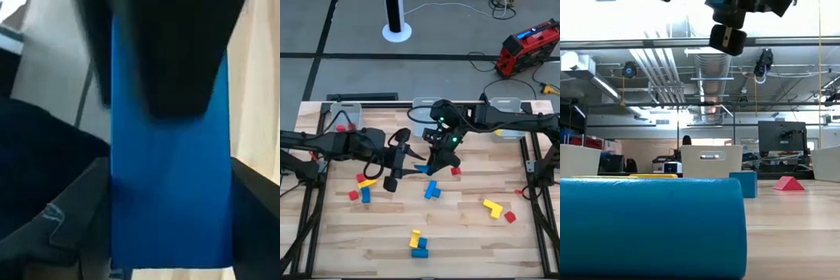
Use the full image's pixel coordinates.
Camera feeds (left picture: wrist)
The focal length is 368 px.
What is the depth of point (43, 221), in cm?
6.7
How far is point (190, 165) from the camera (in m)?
0.089
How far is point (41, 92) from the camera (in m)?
3.100
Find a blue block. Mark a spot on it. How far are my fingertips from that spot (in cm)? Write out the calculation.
Where the fingertips would meet: pixel (174, 178), depth ≈ 10.9 cm
Blue block: pixel (168, 191), depth ≈ 8.8 cm
Forward = object depth − fingertip depth = 8.8 − 10.9 = -2.1 cm
Right of the fingertips ≈ -0.3 cm
Down from the fingertips ≈ 0.0 cm
Distance = √(forward² + right² + down²) = √((-2.1)² + (-0.3)² + 0.0²) = 2.1 cm
